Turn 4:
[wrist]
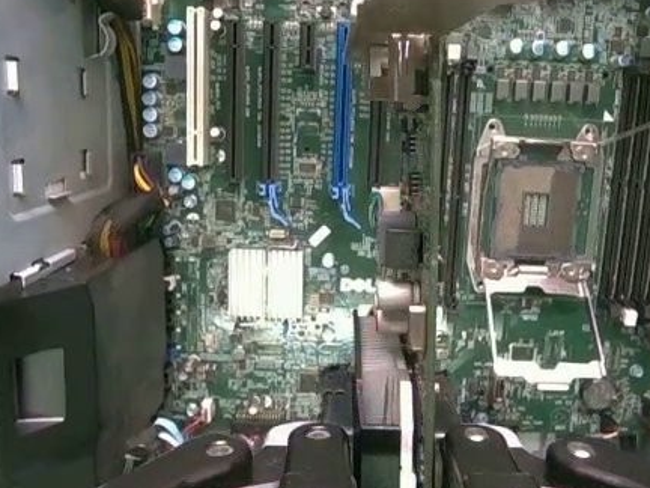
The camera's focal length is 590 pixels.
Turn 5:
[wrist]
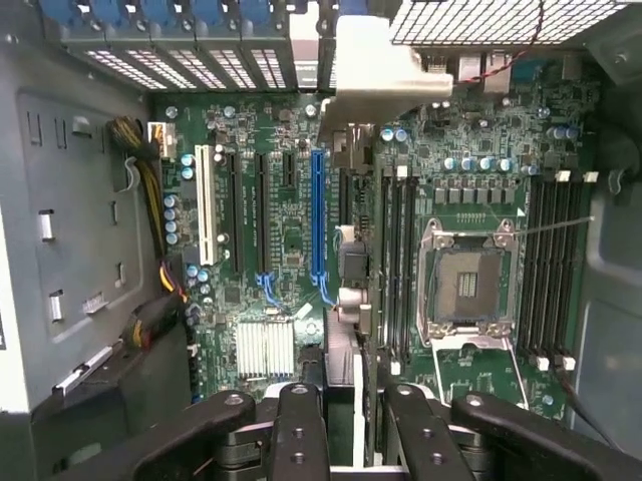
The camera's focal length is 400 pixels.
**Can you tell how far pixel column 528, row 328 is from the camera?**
~12.2 inches

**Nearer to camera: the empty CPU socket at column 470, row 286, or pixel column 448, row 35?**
Pixel column 448, row 35

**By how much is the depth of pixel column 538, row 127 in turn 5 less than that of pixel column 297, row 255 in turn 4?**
2.4 inches

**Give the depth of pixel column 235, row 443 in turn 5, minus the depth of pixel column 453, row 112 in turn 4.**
-9.4 inches

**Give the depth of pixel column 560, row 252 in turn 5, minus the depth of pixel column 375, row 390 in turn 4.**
6.6 inches

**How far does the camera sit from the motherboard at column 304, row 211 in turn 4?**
~13.8 inches

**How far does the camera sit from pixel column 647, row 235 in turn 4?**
~13.5 inches

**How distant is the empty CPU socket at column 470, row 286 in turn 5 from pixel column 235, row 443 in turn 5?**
~10.0 inches

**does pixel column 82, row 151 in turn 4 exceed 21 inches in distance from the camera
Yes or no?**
No

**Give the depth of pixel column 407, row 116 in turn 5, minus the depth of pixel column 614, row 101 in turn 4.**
-1.7 inches

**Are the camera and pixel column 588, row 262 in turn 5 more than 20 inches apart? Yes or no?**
No

